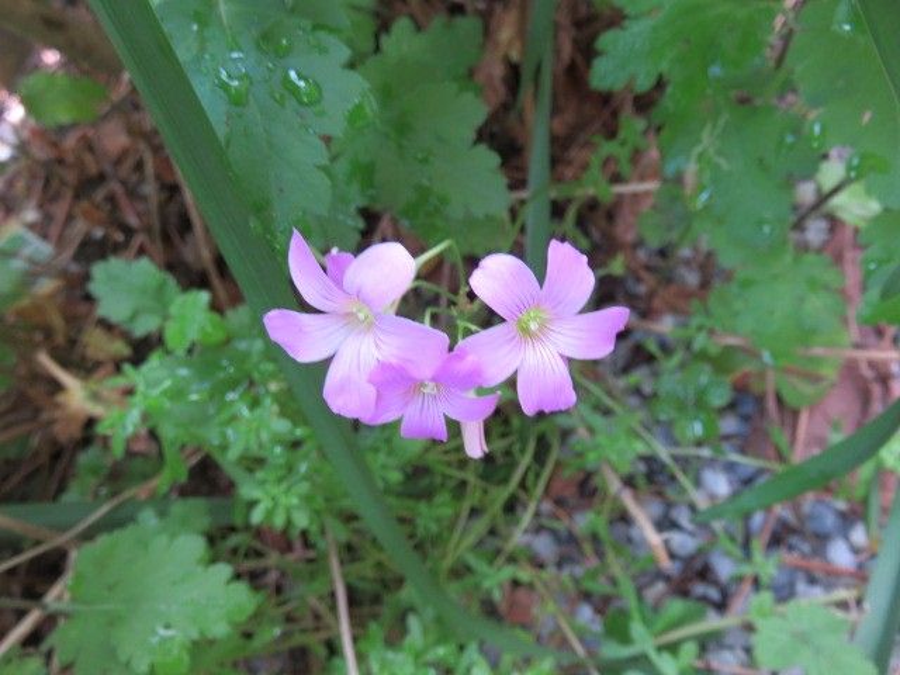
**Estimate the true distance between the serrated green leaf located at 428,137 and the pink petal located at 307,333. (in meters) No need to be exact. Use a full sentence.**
The 3D distance between the serrated green leaf located at 428,137 and the pink petal located at 307,333 comes to 0.07 meters.

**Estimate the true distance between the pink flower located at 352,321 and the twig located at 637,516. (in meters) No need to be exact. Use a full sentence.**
The 3D distance between the pink flower located at 352,321 and the twig located at 637,516 comes to 0.13 meters.

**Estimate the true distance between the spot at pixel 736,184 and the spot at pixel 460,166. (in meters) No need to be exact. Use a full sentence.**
The 3D distance between the spot at pixel 736,184 and the spot at pixel 460,166 comes to 0.05 meters.

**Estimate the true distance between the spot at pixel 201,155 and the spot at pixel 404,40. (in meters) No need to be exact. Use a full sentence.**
The 3D distance between the spot at pixel 201,155 and the spot at pixel 404,40 comes to 0.08 meters.

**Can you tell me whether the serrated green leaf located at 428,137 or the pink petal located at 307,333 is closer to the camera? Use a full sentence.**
Between the serrated green leaf located at 428,137 and the pink petal located at 307,333, the one closer to the camera is the pink petal.

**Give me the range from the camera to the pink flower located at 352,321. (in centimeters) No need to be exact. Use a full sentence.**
The distance between the lens and the pink flower located at 352,321 is 19 centimeters.

